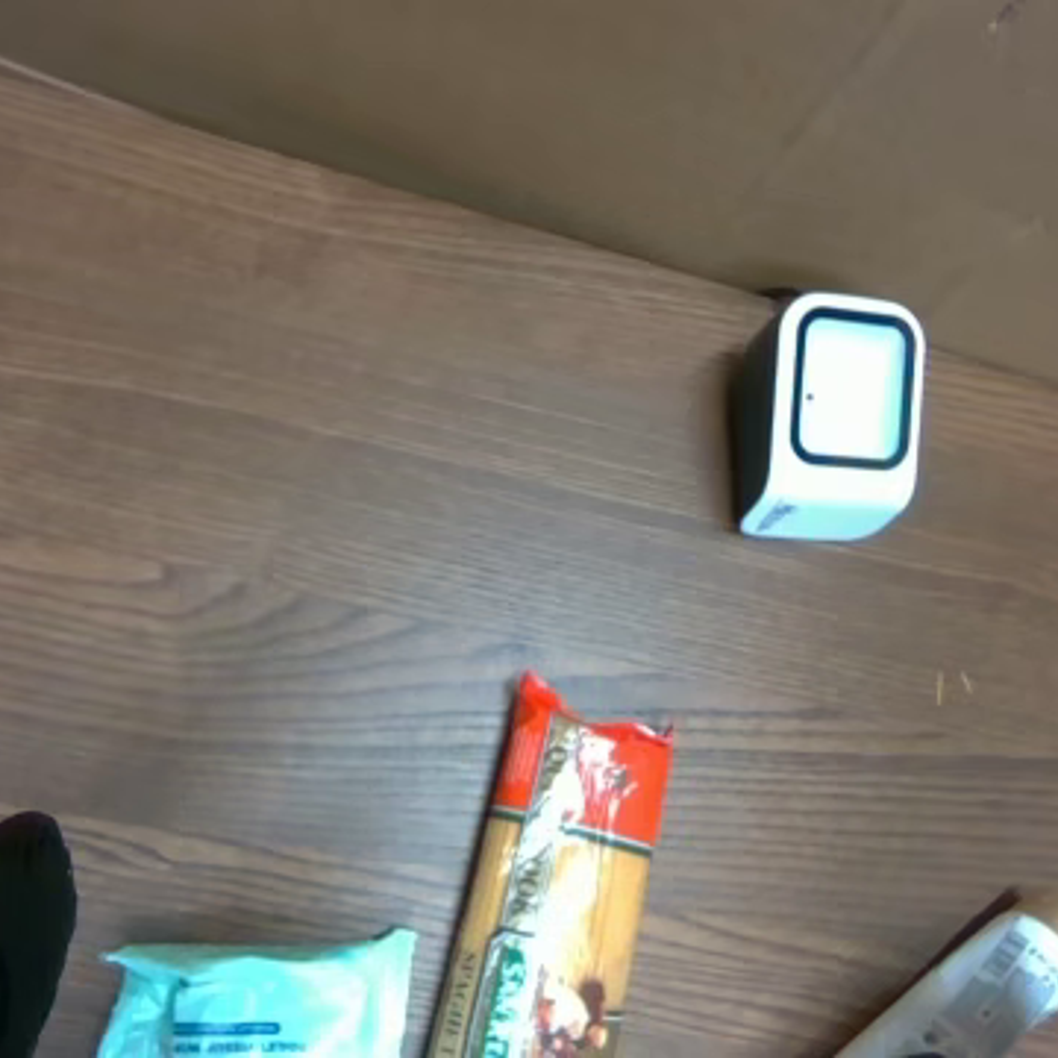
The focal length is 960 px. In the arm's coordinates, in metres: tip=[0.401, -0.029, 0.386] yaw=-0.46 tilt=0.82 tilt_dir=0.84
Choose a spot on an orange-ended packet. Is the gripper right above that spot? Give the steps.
Orange-ended packet: at (533, 997)
Going straight down, the gripper lands at: (328, 852)
Error right in the image ≈ 0.093 m
Error up in the image ≈ -0.062 m
Image right, in the arm's axes = (cos(yaw), sin(yaw)) = (cos(-0.46), sin(-0.46)) = (0.896, -0.444)
Image up, in the arm's axes = (-sin(yaw), cos(yaw)) = (0.444, 0.896)
Move = error right × image right + error up × image up = 0.093 × (0.896, -0.444) + (-0.062) × (0.444, 0.896) = (0.056, -0.097) m
Target = tip + move = (0.401, -0.029) + (0.056, -0.097) = (0.457, -0.126) m
Length of the move = √(0.056² + (-0.097)²) = 0.112 m
Lined up (within 0.02 m)? 0.112 ≥ 0.02, so no
